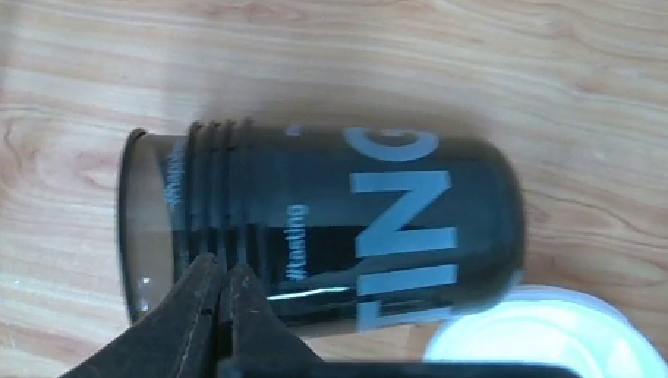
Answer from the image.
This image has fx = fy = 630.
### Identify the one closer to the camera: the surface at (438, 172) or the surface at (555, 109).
The surface at (438, 172).

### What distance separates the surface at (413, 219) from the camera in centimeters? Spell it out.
Twenty-one centimetres.

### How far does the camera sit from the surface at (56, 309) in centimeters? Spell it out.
Thirty centimetres.

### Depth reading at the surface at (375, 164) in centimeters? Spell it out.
Twenty-one centimetres.

